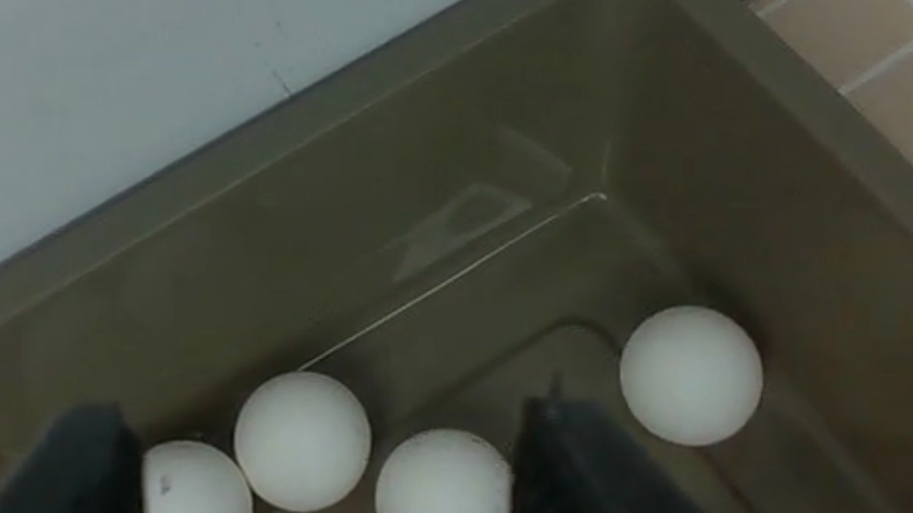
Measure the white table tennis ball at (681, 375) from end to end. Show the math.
Actual size ≈ 4.0 cm
Opposite edges: (621, 375), (761, 375)
Size in the image = 761 − 621 = 140 px
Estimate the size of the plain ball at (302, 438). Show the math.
Actual size ≈ 3.9 cm
Opposite edges: (302, 373), (302, 512)
Size in the image = 512 − 373 = 139 px
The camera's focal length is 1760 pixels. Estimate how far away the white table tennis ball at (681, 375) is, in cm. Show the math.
Depth = focal length × actual size / size in the image = 1760 × 4.0 / 140 = 50.3 cm
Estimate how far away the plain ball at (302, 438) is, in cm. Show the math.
Depth = focal length × actual size / size in the image = 1760 × 3.9 / 139 = 49.4 cm
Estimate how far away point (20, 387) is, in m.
0.491
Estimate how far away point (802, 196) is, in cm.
49.9
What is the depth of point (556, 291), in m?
0.562
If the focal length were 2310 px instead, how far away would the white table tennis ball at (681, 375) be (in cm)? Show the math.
Depth = focal length × actual size / size in the image = 2310 × 4.0 / 140 = 66.0 cm
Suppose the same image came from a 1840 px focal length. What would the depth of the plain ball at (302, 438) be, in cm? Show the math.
Depth = focal length × actual size / size in the image = 1840 × 3.9 / 139 = 51.6 cm
